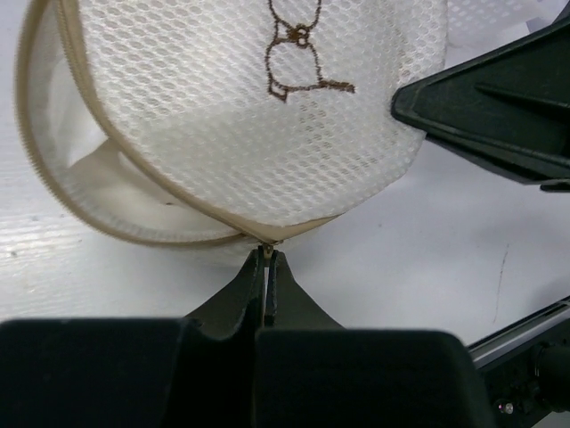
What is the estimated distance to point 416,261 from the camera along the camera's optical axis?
34.6 cm

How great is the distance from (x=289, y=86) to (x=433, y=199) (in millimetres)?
294

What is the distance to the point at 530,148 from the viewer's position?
149 millimetres

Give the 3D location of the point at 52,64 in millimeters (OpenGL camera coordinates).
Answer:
(-75, 49, -112)

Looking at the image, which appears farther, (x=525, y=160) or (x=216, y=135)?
(x=525, y=160)

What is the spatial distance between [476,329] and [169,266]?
0.32 metres

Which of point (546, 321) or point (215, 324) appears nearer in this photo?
point (215, 324)

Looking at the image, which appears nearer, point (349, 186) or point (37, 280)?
point (349, 186)

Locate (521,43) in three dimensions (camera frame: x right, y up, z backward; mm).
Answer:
(100, 73, -145)

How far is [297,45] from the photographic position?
13.0 centimetres

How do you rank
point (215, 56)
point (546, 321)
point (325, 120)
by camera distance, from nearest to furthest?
point (215, 56) < point (325, 120) < point (546, 321)

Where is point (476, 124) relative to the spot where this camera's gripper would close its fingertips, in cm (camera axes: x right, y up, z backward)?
(9.1, 5.8, -0.3)

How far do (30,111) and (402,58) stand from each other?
0.15 m

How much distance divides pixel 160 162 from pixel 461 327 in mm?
354

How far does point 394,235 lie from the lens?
0.34 metres

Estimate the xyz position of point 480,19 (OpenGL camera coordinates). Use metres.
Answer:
(0.219, 0.219, -0.383)

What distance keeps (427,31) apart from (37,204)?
0.24 metres

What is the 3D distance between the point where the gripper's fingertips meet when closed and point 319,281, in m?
0.15

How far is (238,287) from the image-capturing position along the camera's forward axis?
0.10m

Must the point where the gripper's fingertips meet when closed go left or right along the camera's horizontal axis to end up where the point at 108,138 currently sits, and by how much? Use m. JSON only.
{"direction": "left", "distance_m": 0.050}

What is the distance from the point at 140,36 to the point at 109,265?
16.7 centimetres

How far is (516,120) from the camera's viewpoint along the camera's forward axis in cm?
15.0

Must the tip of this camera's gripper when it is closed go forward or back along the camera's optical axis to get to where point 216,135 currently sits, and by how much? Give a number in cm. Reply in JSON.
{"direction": "back", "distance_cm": 2.9}

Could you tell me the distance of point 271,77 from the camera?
0.414 ft

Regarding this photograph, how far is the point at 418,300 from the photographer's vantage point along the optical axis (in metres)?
0.34

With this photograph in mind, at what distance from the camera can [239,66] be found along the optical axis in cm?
12.0

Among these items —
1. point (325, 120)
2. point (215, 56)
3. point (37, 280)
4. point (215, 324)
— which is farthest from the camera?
point (37, 280)
